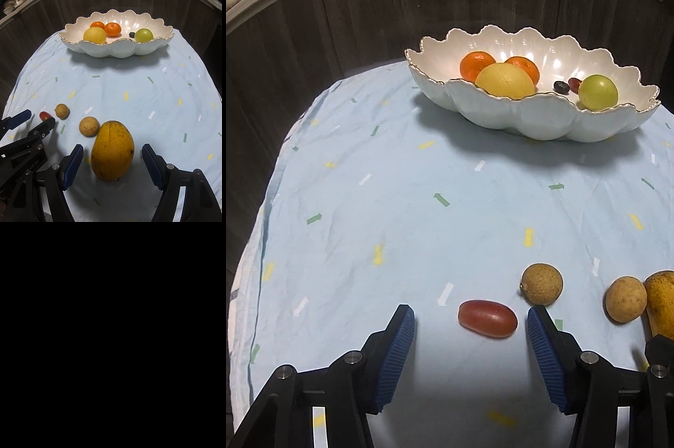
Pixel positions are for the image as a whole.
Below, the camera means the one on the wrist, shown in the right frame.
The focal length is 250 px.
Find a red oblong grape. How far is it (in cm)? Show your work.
Pixel: (487, 318)
Edge pixels: (457, 313), (517, 324)
Size in pixels = √((517 - 457)² + (324 - 313)²) = 61 px
Physical size ≈ 3.1 cm
Distance from the camera = focal length · physical size / size in pixels = 250 · 3.1 / 61 = 12.7 cm
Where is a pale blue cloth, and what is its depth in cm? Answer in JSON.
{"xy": [432, 234], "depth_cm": 15.8}
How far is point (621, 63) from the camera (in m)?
0.503
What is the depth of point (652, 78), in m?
0.514
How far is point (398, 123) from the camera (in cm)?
22.4
